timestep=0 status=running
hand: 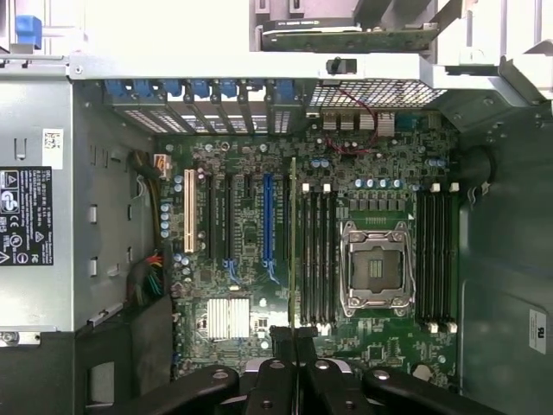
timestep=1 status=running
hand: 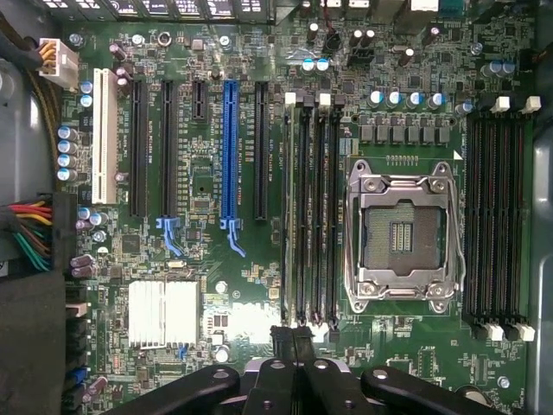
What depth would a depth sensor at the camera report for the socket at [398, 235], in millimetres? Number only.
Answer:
229
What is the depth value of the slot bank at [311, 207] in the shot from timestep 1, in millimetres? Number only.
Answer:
230
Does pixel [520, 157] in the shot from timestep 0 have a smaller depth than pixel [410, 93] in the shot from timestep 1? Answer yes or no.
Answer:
no
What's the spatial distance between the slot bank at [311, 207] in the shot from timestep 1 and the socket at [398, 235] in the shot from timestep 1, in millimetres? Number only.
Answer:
61
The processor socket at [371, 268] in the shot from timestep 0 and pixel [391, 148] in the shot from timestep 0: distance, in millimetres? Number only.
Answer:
129
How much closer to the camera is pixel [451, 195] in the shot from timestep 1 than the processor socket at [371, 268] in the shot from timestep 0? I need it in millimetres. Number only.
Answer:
135
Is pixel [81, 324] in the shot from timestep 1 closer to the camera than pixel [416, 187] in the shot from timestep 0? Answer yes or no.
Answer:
yes
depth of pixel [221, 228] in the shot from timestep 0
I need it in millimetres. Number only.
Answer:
363
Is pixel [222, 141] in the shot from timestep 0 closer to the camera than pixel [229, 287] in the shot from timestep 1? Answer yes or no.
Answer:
no
